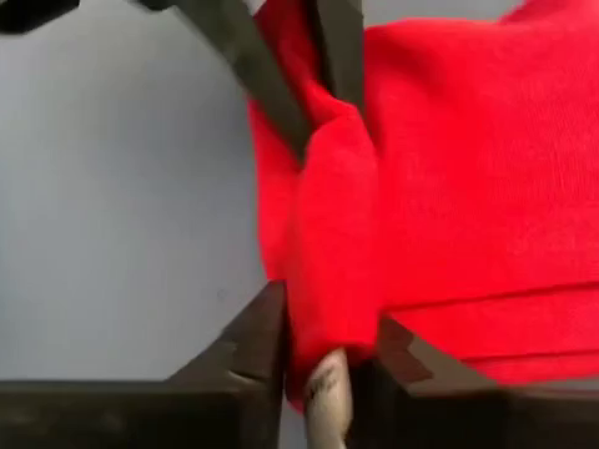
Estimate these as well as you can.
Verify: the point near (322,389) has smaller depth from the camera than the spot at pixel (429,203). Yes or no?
Yes

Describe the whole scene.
A bright red cloth lies on a plain grey surface, with part of it bunched up between dark gripper fingers. Dark gripper parts also run along the bottom edge, where a small pale piece shows near the middle. The view is close up and somewhat blurry.

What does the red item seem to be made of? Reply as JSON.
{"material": "fabric"}

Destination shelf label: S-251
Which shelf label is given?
S-251

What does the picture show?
It shows a close-up of dark gripper fingers at a bunched-up part of a red cloth on a grey surface.

